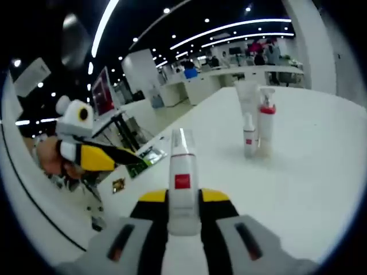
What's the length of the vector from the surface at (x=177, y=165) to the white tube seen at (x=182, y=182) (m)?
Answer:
0.019
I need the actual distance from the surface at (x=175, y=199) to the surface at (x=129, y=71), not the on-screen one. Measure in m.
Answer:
5.050
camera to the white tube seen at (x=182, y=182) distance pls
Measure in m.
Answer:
0.104
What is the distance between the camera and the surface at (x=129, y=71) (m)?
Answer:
3.864
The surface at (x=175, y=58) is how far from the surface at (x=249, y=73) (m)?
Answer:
4.221
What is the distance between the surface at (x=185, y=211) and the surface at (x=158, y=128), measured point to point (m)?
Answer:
2.167
